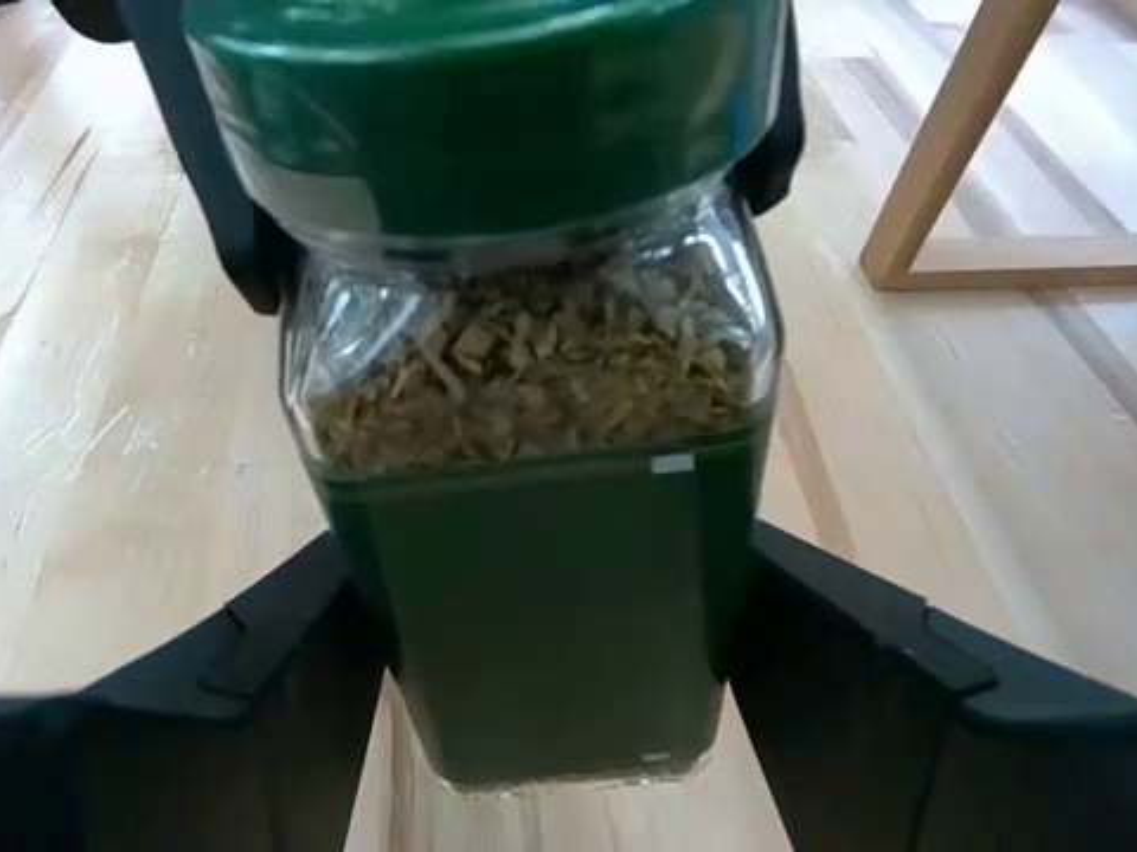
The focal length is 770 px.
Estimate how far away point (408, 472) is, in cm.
7.0
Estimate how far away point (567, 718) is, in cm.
9.5
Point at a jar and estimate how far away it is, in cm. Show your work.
Pixel: (531, 330)
Endpoints: (283, 395), (773, 395)
Span in pixels = 773 - 283 = 490 px
Real span ~ 4.3 cm
Depth = focal length * real span / span in pixels = 770 * 4.3 / 490 = 6.8 cm
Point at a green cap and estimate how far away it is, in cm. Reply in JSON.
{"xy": [429, 117], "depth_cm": 5.2}
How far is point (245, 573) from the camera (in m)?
0.207
